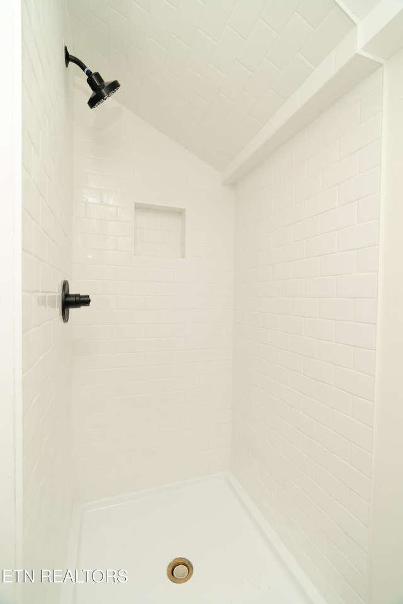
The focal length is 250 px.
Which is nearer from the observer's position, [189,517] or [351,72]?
[351,72]

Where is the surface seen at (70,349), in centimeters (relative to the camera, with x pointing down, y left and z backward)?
(29, 79, -149)

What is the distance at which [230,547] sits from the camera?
132 centimetres

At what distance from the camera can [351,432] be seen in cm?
97

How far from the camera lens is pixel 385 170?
0.86 m

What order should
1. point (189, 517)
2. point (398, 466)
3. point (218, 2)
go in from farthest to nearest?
point (189, 517), point (218, 2), point (398, 466)

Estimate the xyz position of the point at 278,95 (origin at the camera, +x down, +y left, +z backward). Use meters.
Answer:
(-0.97, -0.36, -1.17)

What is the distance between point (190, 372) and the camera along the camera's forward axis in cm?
179

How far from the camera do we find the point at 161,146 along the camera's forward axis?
5.55 feet

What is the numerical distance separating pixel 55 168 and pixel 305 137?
1.13 meters

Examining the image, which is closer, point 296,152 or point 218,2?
point 218,2

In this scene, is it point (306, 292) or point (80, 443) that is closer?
point (306, 292)

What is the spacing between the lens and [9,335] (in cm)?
49

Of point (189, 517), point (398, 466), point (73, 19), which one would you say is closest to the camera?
point (398, 466)

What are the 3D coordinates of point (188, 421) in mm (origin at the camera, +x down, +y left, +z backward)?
(869, 93, -1793)

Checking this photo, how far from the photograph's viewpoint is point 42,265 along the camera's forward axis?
2.31ft

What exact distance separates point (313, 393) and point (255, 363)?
49 cm

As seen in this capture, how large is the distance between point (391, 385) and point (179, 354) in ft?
4.02

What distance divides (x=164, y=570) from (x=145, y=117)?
2.57 m

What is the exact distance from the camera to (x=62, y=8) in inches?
40.4

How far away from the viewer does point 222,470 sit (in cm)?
188

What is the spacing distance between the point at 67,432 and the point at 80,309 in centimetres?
69

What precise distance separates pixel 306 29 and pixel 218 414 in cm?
211
